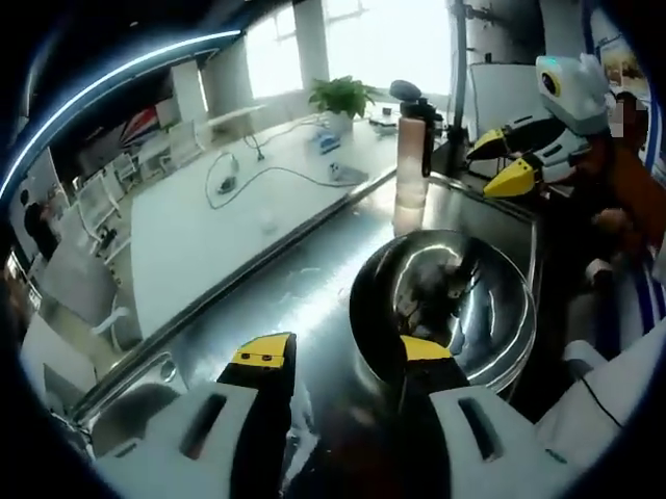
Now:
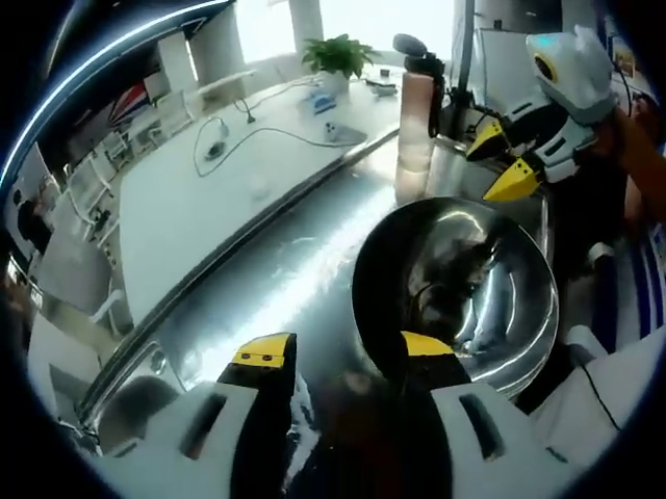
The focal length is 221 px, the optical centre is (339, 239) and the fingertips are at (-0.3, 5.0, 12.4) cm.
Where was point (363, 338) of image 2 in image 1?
[362, 352]
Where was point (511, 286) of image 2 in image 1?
[490, 300]
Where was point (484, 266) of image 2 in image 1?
[466, 288]
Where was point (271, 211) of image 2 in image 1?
[280, 244]
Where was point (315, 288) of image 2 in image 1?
[321, 313]
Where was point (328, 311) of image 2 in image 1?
[332, 333]
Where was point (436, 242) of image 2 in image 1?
[422, 268]
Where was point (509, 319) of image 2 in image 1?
[490, 329]
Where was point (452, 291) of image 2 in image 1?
[438, 310]
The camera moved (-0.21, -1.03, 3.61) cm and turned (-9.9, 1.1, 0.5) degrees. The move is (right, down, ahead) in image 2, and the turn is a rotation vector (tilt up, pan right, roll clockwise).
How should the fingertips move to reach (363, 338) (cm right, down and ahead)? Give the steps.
Match in image 1: (362, 352)
Lens distortion: too large to triangulate
Estimated depth ≈ 13.5 cm
Right of the camera ≈ 1.6 cm
Down from the camera ≈ 6.6 cm
From the fingertips = (right, down, depth) − fingertips = (1.6, 6.6, 13.5) − (-0.3, 5.0, 12.4) = (1.9, 1.6, 1.1) cm
Would the fingertips close on that exact spot? maybe
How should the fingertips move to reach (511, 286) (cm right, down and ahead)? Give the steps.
Match in image 1: (490, 300)
Lens distortion: too large to triangulate
Estimated depth ≈ 15.7 cm
Right of the camera ≈ 16.1 cm
Down from the camera ≈ 4.5 cm
From the fingertips = (right, down, depth) − fingertips = (16.1, 4.5, 15.7) − (-0.3, 5.0, 12.4) = (16.4, -0.5, 3.3) cm
Would the fingertips close on that exact spot? no
